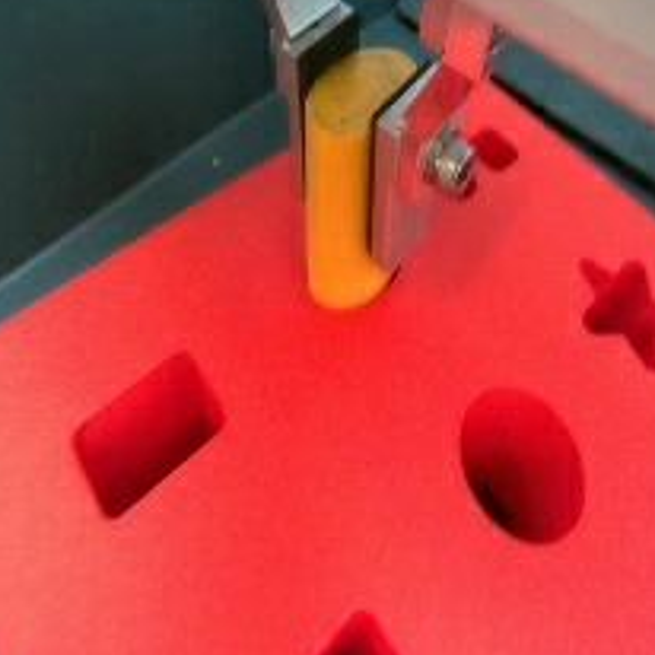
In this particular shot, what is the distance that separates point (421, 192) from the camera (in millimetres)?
121

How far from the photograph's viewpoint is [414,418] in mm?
142

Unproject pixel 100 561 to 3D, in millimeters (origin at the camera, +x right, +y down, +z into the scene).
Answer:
(-54, 42, 119)

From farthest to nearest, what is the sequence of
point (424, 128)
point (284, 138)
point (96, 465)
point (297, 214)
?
point (284, 138) → point (297, 214) → point (96, 465) → point (424, 128)

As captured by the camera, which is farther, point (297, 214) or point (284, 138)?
point (284, 138)

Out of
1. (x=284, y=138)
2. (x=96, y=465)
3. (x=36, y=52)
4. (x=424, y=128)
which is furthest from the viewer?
(x=284, y=138)

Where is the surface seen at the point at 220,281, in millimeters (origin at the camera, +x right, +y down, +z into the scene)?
(-34, -11, 157)

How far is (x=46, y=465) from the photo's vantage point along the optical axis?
128mm

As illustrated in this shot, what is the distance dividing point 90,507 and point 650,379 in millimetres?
165

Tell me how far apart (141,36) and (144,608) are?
189 millimetres

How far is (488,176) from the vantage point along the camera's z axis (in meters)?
0.193

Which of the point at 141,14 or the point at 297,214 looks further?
the point at 141,14

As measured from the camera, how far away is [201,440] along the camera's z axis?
0.169 meters

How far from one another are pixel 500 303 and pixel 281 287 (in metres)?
0.072

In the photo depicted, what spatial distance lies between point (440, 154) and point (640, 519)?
93 mm

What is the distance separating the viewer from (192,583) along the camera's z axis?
0.386 feet

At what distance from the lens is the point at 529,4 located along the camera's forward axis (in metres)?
0.069

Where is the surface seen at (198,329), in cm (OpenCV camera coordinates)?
(-3.8, 0.0, 14.8)

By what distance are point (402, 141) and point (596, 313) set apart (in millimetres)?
104

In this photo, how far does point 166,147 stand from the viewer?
0.250 metres

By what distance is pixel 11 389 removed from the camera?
0.136 metres

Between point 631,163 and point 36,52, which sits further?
point 631,163

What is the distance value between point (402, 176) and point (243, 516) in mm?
74
